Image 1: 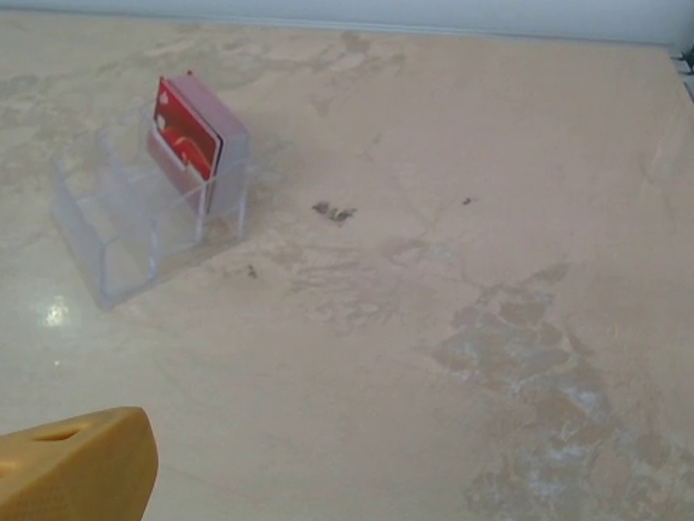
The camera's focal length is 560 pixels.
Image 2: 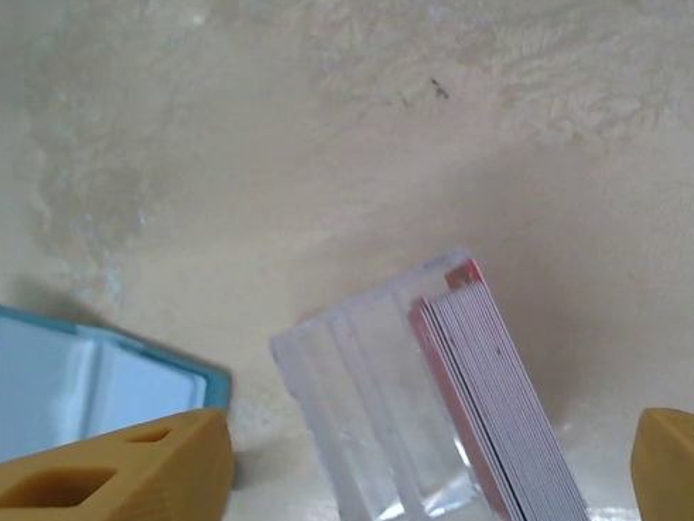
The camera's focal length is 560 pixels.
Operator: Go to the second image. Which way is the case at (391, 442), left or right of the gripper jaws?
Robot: left
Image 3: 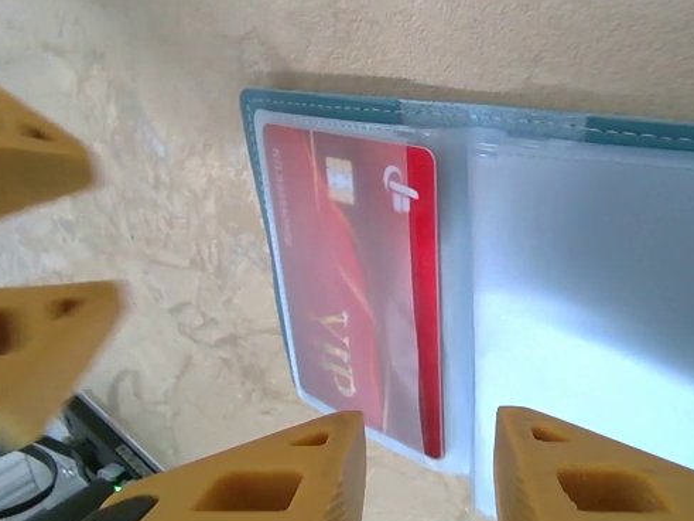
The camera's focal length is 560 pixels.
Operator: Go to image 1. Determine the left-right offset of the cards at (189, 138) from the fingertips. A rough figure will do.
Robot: left: 0.16 m
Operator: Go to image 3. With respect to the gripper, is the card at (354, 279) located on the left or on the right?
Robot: left
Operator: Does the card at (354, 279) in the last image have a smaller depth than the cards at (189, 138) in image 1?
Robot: yes
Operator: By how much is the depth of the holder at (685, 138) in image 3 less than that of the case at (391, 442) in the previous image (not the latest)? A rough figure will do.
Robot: 0.18 m
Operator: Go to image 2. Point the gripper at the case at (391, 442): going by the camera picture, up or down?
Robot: down
